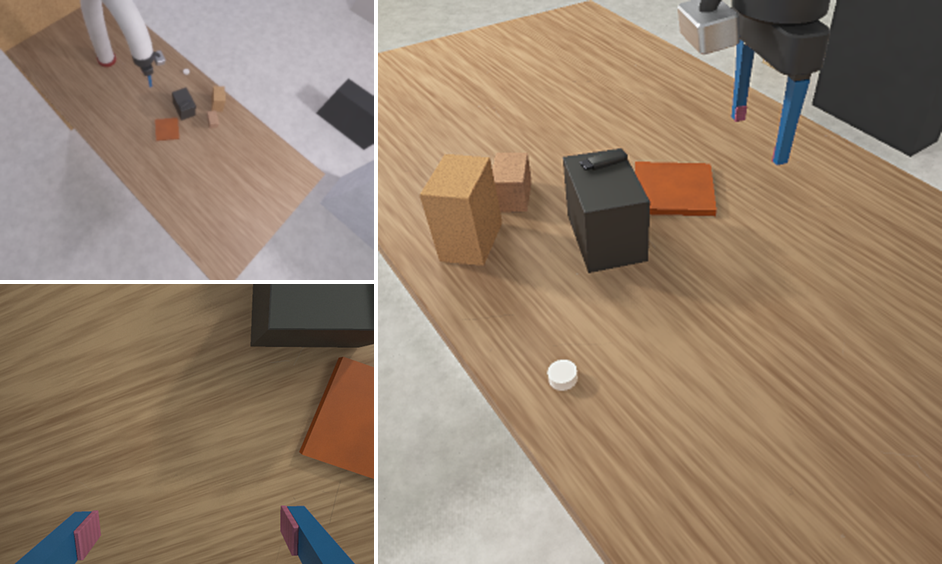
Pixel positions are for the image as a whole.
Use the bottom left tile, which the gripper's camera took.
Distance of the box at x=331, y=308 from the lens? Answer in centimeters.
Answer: Roughly 15.4 cm.
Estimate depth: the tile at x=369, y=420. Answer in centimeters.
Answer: Depth: 23.3 cm.
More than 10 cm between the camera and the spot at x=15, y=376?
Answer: Yep
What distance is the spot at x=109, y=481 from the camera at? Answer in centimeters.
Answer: That's 28.2 cm.
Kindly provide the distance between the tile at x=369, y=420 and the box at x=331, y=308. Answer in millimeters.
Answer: 135 mm
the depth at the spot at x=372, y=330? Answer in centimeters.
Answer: The depth is 15.4 cm.
